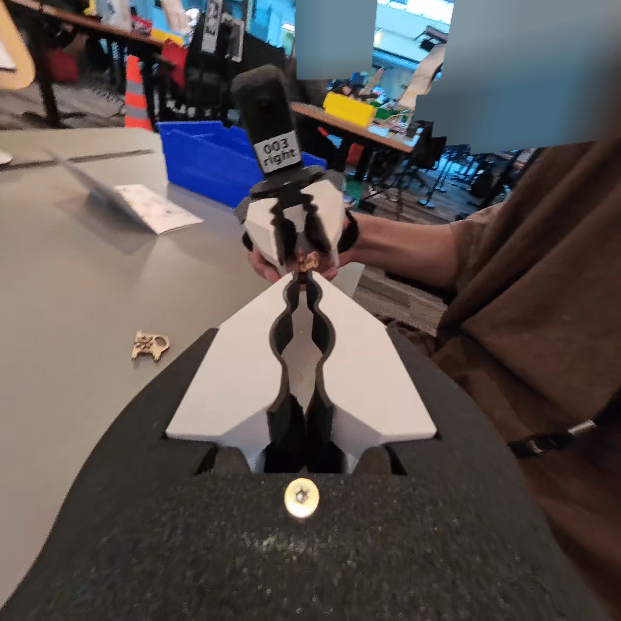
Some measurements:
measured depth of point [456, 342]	349 mm
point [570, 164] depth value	246 mm
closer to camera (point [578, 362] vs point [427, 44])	point [578, 362]
